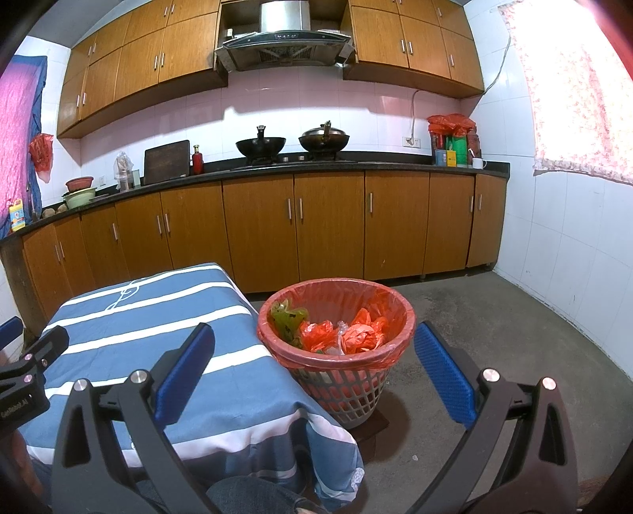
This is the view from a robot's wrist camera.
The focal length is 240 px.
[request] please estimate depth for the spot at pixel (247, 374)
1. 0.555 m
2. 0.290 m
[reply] 2. 0.290 m
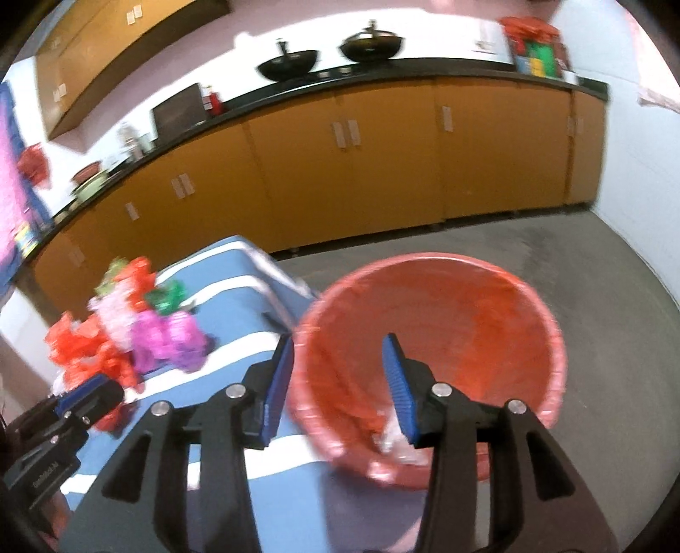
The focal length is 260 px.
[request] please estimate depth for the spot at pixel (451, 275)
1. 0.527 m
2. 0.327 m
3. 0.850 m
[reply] 2. 0.327 m
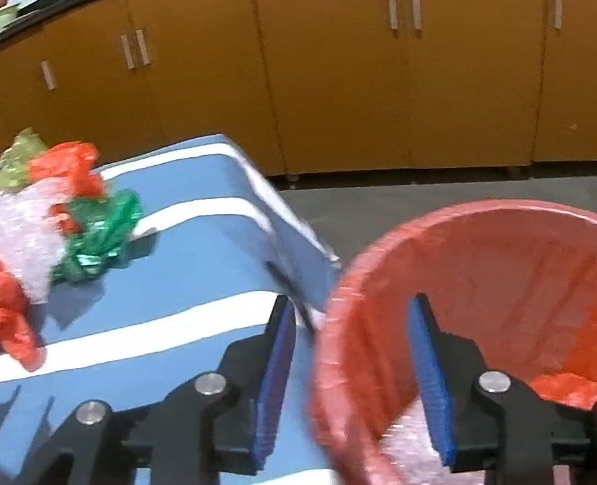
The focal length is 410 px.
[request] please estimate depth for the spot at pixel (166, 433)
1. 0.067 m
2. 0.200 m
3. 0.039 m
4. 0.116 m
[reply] 1. 0.067 m
